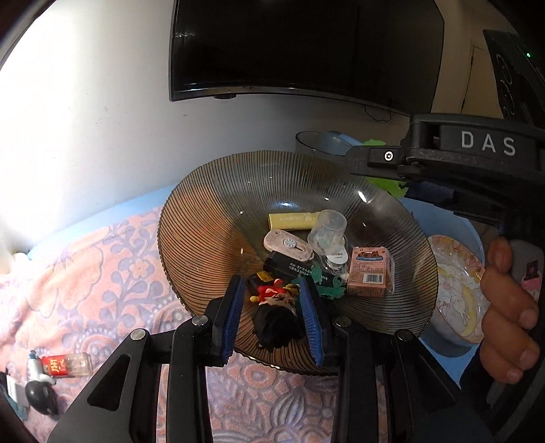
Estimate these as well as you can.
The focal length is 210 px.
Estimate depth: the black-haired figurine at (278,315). Around 12.5 centimeters
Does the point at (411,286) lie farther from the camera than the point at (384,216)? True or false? False
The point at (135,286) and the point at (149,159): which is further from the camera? The point at (149,159)
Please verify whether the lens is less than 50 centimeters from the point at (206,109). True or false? True
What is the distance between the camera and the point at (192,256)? Around 16.9 centimeters
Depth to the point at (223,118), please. Around 31.4 centimeters
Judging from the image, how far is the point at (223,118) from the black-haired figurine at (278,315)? Around 31.5 centimeters
